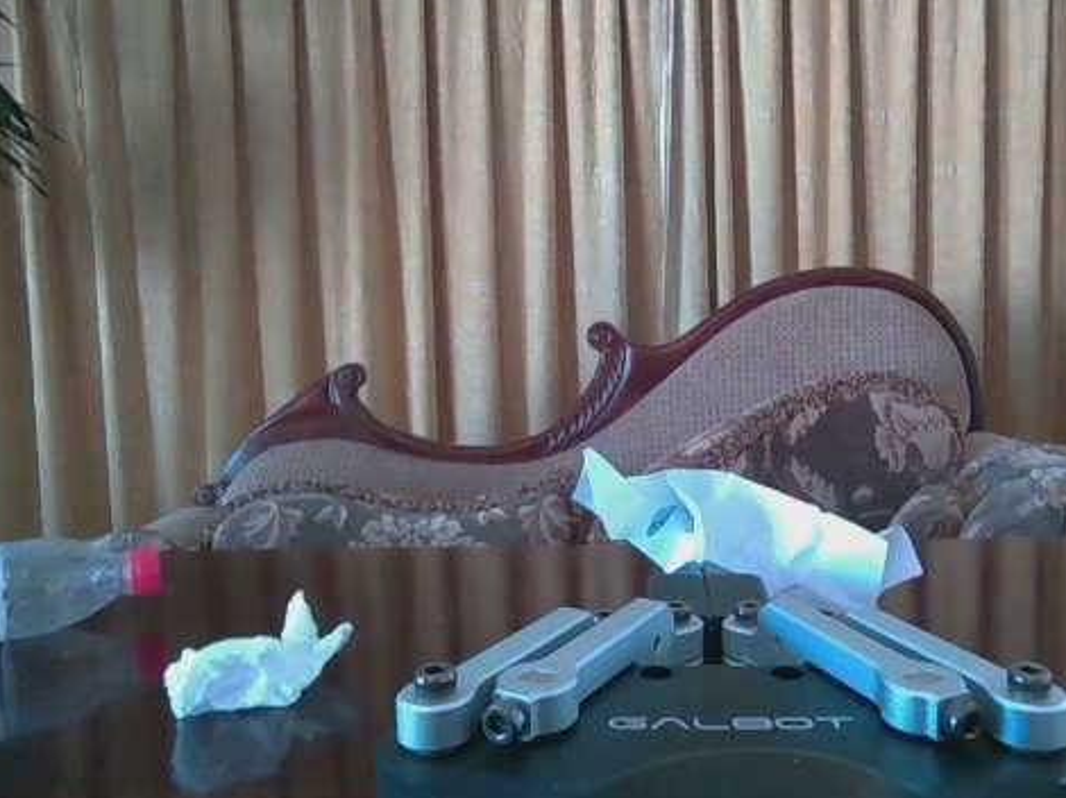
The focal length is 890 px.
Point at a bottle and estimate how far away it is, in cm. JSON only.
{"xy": [14, 588], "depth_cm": 53.9}
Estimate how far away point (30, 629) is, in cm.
54.6
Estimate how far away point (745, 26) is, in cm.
238.3
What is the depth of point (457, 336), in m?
2.429
